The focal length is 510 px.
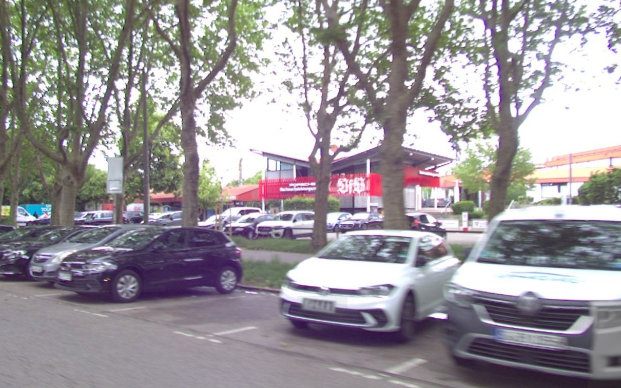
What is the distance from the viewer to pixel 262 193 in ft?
171

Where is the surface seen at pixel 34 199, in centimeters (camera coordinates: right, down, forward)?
(-4083, 72, 7184)

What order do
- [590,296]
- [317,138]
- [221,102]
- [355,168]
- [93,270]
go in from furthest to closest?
[355,168], [221,102], [317,138], [93,270], [590,296]

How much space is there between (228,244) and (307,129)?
30.9 ft

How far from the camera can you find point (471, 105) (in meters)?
25.4

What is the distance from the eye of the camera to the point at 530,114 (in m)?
17.2

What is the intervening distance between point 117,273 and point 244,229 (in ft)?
57.3

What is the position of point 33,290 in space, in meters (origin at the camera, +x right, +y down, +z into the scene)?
(-6.01, 2.04, 10.51)

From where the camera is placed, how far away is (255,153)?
53078 millimetres

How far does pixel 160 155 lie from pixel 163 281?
50.2m

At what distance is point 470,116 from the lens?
25172mm

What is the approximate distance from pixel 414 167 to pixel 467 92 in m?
29.0

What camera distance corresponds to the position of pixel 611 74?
2260cm

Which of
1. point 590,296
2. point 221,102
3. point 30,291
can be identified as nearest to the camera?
point 590,296

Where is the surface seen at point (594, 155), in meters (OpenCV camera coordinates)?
(33.71, -4.42, 65.92)

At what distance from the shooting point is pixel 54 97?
40387 millimetres

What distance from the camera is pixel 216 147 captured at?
79.5ft

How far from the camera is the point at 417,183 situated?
5323cm

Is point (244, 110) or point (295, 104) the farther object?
point (244, 110)

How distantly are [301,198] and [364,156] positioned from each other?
6.60 metres

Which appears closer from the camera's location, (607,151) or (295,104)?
(295,104)

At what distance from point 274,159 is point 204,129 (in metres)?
16.4

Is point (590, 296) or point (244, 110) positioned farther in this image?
point (244, 110)
